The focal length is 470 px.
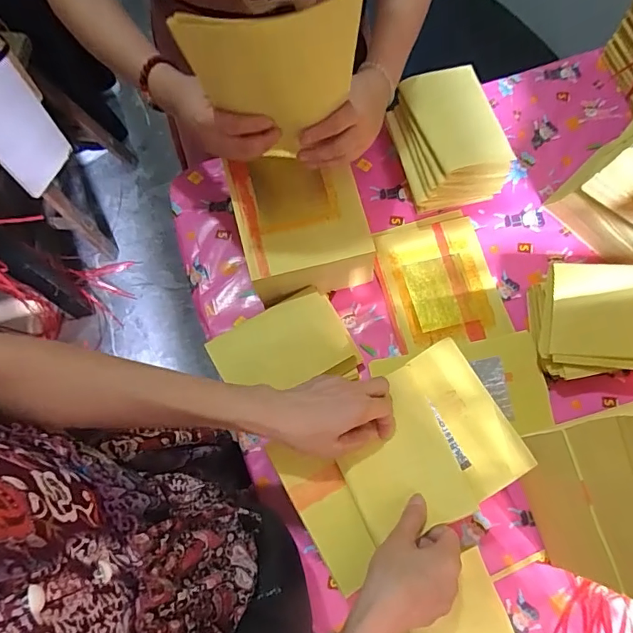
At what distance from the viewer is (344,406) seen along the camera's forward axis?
423mm

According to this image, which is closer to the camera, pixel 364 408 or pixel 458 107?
pixel 364 408

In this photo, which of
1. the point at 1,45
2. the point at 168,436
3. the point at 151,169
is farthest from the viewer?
the point at 151,169

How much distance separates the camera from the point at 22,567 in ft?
0.712

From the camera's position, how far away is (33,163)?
122.2cm

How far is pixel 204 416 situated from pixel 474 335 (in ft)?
1.323

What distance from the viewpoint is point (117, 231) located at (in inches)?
61.97

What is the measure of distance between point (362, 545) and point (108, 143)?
1.458 metres

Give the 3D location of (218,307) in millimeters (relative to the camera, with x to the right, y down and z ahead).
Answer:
(-139, -10, 686)

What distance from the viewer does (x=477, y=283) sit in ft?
2.189

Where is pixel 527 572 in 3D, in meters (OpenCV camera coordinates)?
(0.259, 0.315, 0.540)

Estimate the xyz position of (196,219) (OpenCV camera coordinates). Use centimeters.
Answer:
(-17.4, -14.0, 72.0)

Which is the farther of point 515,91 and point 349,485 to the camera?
point 515,91

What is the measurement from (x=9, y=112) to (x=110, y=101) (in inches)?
25.74

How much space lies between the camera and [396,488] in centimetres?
45.6

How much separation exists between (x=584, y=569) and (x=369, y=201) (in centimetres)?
54.7

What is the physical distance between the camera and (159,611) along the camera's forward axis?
1.029 feet

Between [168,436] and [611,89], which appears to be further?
[611,89]

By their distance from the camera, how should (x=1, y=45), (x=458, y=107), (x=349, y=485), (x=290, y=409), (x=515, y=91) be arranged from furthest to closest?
(x=1, y=45) > (x=515, y=91) > (x=458, y=107) > (x=349, y=485) > (x=290, y=409)

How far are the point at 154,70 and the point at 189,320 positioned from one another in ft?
3.288

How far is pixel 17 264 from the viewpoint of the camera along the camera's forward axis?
3.893 feet

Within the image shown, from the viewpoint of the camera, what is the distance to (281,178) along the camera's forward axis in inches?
24.06

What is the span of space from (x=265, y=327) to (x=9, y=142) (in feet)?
3.065
